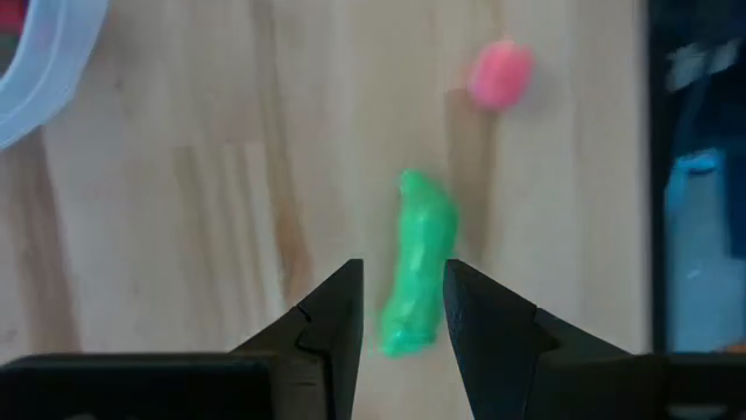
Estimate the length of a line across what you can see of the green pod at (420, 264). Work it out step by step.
Real size ≈ 9.6 cm
Opposite edges: (408, 354), (432, 179)
Size in the image = sqrt((432 - 408)^2 + (354 - 179)^2) = 177 px
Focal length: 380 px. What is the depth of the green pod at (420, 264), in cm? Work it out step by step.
Distance from the camera = focal length * real size / size in the image = 380 * 9.6 / 177 = 20.6 cm
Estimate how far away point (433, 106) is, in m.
0.21
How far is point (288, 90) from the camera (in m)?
0.18
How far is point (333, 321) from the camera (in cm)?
6.8
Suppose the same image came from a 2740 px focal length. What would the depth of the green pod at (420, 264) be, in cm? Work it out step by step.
Distance from the camera = focal length * real size / size in the image = 2740 * 9.6 / 177 = 148.6 cm
